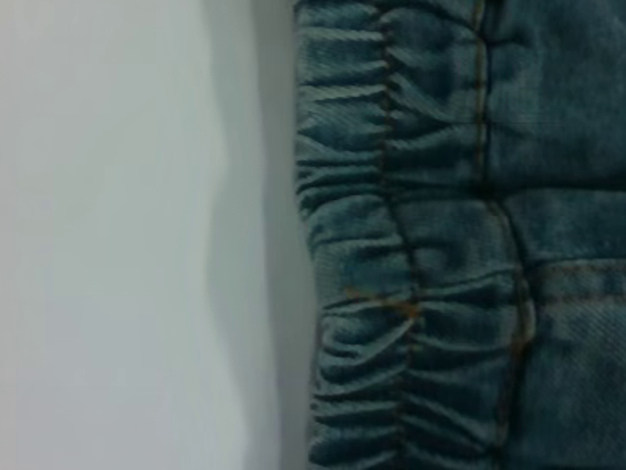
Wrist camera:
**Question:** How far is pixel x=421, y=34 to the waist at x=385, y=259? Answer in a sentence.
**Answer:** From pixel x=421, y=34 to the waist at x=385, y=259 it is 4.9 cm.

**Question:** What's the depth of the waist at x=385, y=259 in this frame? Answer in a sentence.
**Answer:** From the lens, the waist at x=385, y=259 is about 20.0 cm away.

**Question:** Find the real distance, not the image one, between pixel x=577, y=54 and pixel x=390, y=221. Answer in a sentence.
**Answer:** The segment joining pixel x=577, y=54 and pixel x=390, y=221 has a length of 5.9 cm.

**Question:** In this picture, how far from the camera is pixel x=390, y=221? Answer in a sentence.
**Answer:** The camera sees pixel x=390, y=221 at a depth of 20.2 cm.

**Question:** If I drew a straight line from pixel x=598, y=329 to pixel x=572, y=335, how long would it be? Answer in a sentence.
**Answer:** The real-world distance between pixel x=598, y=329 and pixel x=572, y=335 is approximately 0.6 cm.

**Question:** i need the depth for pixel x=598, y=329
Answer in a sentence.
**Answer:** Pixel x=598, y=329 has a depth from the camera of 20.7 cm.

